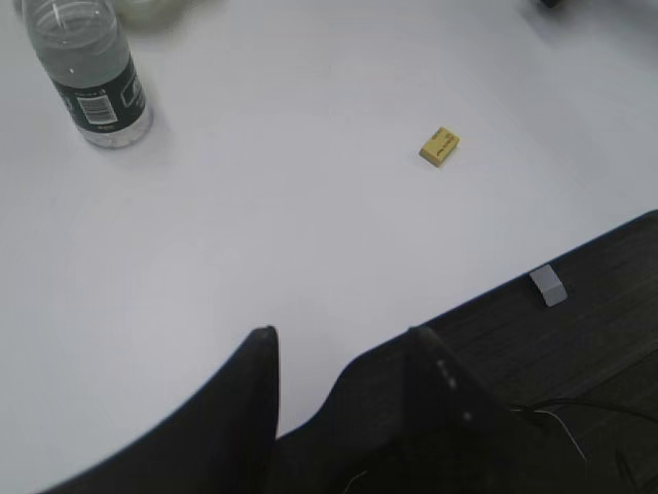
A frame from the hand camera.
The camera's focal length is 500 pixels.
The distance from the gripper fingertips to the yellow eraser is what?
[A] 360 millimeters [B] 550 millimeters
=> [A] 360 millimeters
